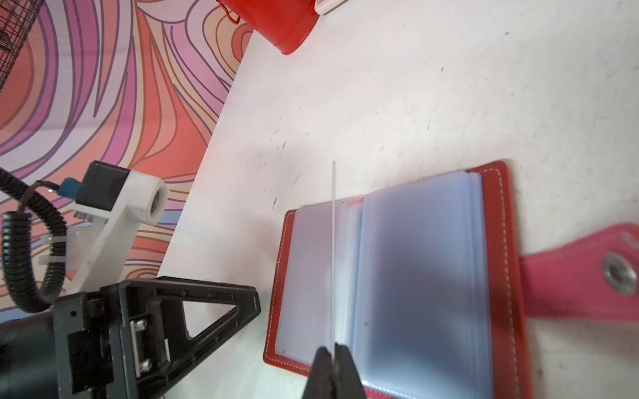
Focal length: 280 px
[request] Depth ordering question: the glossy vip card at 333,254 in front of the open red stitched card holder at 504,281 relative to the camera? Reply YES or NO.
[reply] NO
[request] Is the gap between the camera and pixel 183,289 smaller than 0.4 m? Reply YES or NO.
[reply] YES
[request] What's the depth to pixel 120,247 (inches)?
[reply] 7.9
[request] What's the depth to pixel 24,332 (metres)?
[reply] 0.169
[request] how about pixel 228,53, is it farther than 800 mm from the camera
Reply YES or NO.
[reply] NO
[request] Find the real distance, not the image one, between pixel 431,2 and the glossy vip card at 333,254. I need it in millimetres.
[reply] 186
